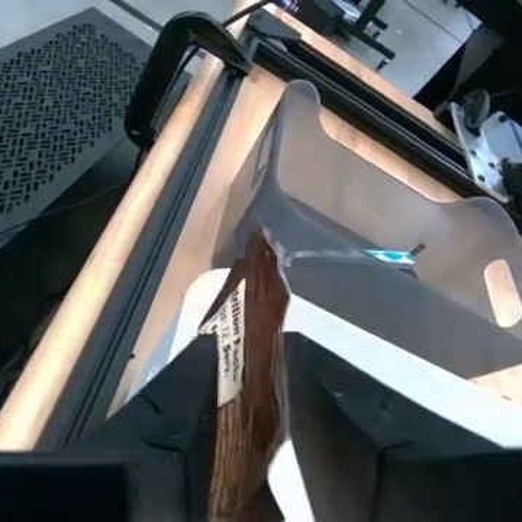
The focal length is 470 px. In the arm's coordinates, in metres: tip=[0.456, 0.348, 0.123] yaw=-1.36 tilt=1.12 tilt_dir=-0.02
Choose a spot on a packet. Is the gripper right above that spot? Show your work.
Packet: at (250, 364)
Spot straight below the gripper: (241, 352)
Offset right in the picture ≈ 0.003 m
Offset up in the picture ≈ -0.003 m
Picture right, in the arm's axes = (cos(yaw), sin(yaw)) = (cos(-1.36), sin(-1.36)) = (0.209, -0.978)
Picture up, in the arm's axes = (-sin(yaw), cos(yaw)) = (0.978, 0.209)
Move = offset right × picture right + offset up × picture up = 0.003 × (0.209, -0.978) + (-0.003) × (0.978, 0.209) = (-0.002, -0.004) m
New position = tip + move = (0.456, 0.348) + (-0.002, -0.004) = (0.454, 0.344) m
Length of the move = √((-0.002)² + (-0.004)²) = 0.004 m
Lined up (within 0.02 m)? 0.004 < 0.02, so yes
